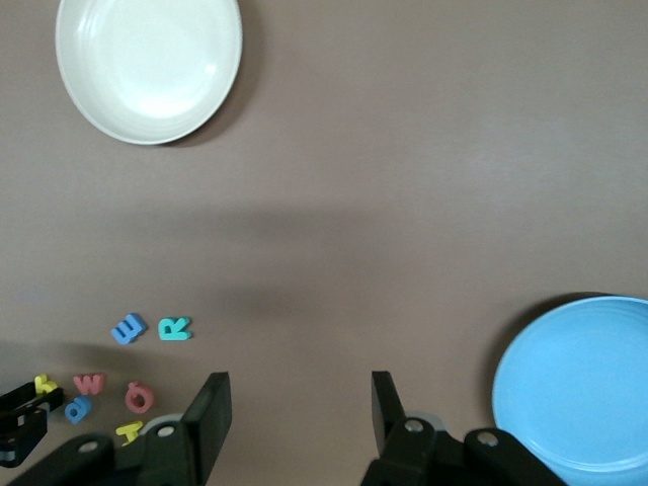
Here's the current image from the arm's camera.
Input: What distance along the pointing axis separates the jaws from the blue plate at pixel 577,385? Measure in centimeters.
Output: 19.5 centimeters.
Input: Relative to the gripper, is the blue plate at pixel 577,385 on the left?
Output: Nope.
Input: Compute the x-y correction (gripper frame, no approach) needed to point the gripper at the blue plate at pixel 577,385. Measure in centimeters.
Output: Right 25.3 centimeters / down 9.8 centimeters.
